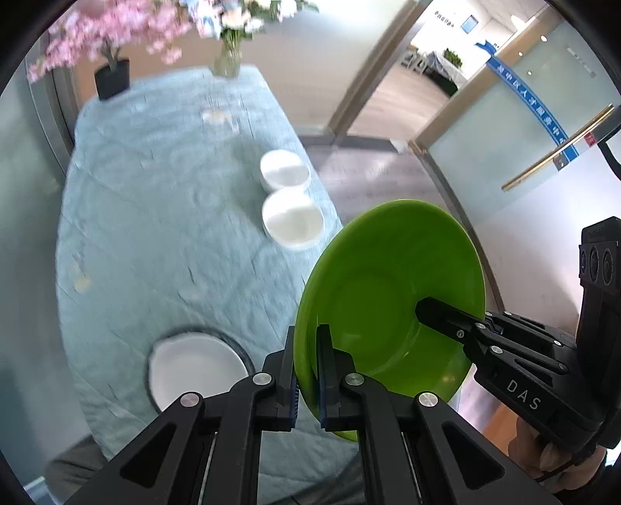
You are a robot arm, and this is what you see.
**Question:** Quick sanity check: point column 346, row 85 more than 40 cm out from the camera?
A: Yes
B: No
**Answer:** A

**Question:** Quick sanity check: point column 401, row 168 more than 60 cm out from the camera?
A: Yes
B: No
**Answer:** A

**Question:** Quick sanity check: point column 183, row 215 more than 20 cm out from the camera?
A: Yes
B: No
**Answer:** A

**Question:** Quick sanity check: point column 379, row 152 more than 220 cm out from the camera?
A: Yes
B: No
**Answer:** B

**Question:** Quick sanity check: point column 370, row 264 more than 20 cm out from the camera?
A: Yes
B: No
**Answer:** B

